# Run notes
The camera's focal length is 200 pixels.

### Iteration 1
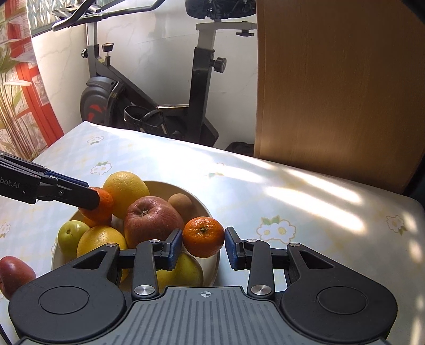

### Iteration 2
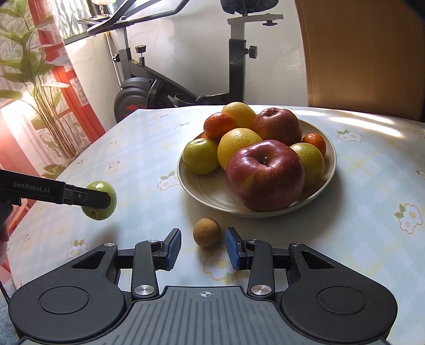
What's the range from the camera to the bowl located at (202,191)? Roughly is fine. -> About 23 centimeters from the camera.
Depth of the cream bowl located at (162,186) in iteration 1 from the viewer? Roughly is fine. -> 24 centimeters, roughly.
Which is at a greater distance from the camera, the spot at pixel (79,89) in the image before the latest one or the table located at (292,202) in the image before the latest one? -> That's the spot at pixel (79,89) in the image before the latest one.
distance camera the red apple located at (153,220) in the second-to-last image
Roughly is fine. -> The camera is 16 centimeters from the red apple located at (153,220) in the second-to-last image.
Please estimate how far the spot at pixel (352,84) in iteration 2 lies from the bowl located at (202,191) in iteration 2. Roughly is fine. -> 39 centimeters
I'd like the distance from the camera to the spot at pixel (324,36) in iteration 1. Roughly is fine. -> That's 16 centimeters.
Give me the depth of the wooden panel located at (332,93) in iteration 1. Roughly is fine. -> The camera is 21 centimeters from the wooden panel located at (332,93) in iteration 1.
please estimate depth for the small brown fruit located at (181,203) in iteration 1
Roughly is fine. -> It's 22 centimeters away.
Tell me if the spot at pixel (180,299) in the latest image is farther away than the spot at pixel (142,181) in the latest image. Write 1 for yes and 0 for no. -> 0
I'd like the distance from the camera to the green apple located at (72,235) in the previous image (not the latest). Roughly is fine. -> Maybe 18 centimeters.
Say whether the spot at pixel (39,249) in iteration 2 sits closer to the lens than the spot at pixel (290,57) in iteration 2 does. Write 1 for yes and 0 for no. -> 1
